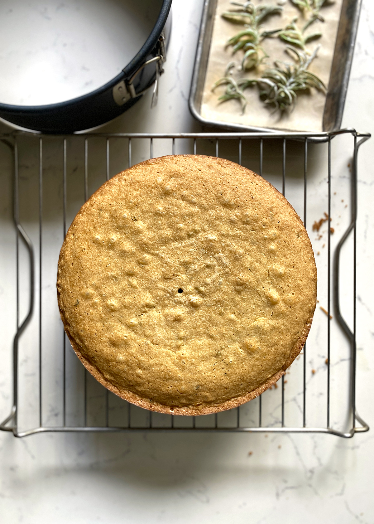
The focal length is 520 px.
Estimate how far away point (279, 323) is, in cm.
43.5
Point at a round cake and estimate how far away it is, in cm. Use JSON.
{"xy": [187, 285], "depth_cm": 43.6}
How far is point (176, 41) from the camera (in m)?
0.522
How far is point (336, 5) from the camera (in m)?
0.509
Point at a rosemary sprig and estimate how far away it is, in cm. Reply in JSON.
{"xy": [288, 80], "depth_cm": 50.2}
